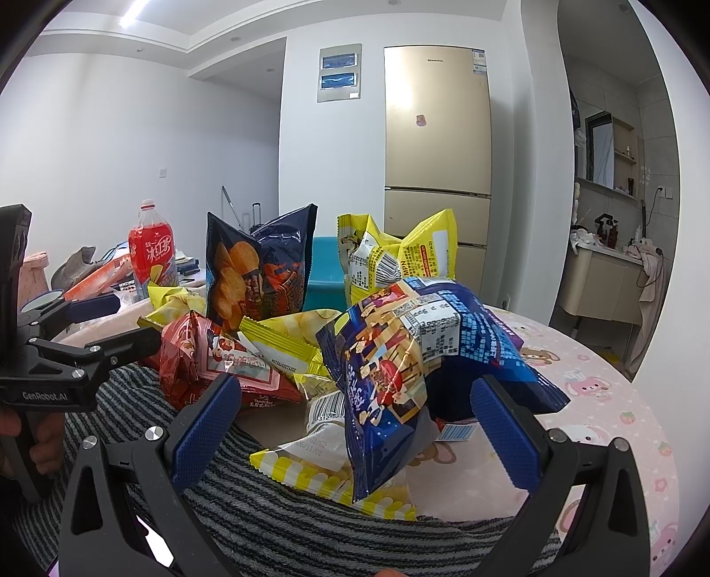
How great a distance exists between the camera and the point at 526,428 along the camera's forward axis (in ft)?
0.208

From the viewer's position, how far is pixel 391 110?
3.677ft

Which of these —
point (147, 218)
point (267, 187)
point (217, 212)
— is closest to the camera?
point (147, 218)

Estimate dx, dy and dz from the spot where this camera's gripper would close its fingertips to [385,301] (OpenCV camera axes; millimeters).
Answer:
(17, -34, 25)

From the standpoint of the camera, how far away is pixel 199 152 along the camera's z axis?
2.372 metres

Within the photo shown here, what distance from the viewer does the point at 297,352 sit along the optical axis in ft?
0.707

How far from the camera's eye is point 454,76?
951 millimetres

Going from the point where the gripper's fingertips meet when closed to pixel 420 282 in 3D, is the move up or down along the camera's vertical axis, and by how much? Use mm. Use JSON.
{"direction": "up", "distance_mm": 44}

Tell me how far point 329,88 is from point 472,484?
2.228 meters

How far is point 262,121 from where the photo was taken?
10.267 feet

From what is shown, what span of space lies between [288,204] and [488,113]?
5.141 feet

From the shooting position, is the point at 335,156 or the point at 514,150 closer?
the point at 514,150

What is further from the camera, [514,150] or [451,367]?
[514,150]

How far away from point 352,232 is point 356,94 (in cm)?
191.1

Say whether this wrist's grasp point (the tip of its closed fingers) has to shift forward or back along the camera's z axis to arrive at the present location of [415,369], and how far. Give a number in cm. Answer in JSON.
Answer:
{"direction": "back", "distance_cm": 2.0}

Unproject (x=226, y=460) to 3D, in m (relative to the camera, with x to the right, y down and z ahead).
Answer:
(-0.095, 0.122, 0.160)

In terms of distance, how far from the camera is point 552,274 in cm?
120.5

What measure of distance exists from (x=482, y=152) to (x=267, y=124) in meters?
3.398

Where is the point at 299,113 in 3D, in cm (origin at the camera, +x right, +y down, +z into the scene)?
(-41.9, -139.8, 172.4)

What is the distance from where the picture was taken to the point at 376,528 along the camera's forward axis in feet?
0.386

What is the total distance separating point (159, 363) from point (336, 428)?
0.167 meters

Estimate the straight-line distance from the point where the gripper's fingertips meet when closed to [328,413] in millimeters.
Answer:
46

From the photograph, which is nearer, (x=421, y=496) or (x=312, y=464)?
(x=312, y=464)

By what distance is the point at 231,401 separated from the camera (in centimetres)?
9.4

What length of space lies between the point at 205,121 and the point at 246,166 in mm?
921

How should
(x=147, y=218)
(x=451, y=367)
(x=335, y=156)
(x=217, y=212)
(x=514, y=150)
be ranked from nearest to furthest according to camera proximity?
(x=451, y=367), (x=147, y=218), (x=514, y=150), (x=335, y=156), (x=217, y=212)

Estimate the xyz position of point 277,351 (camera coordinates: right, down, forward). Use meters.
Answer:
(-0.062, 0.044, 0.210)
